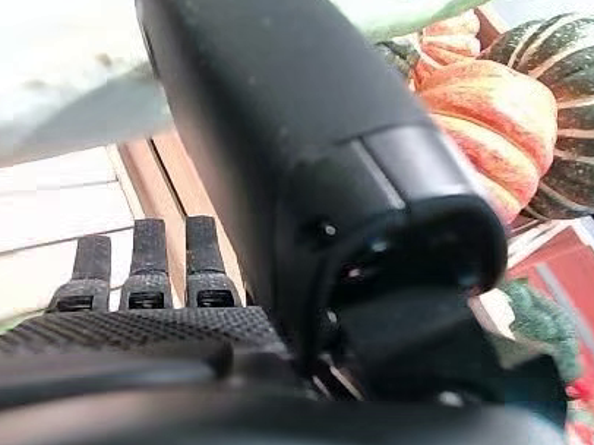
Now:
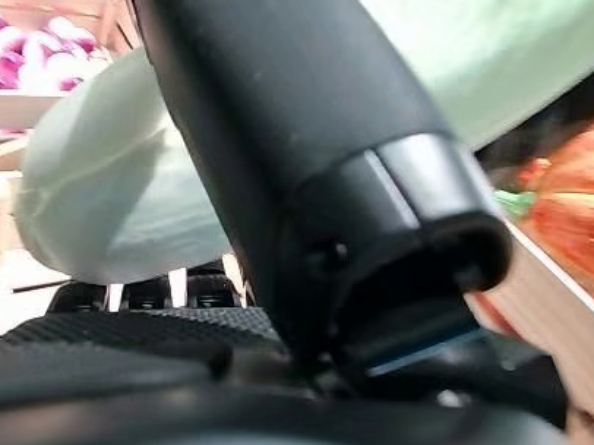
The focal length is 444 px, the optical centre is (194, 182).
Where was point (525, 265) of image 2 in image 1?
hidden
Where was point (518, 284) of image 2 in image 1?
hidden
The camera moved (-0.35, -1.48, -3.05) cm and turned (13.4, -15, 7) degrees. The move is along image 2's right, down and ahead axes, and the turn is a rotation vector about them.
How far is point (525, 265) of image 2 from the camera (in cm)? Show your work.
In image 1: hidden, so can't triangulate
Depth ≈ 36.6 cm
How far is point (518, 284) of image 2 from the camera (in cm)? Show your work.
In image 1: hidden, so can't triangulate
Depth ≈ 37.2 cm
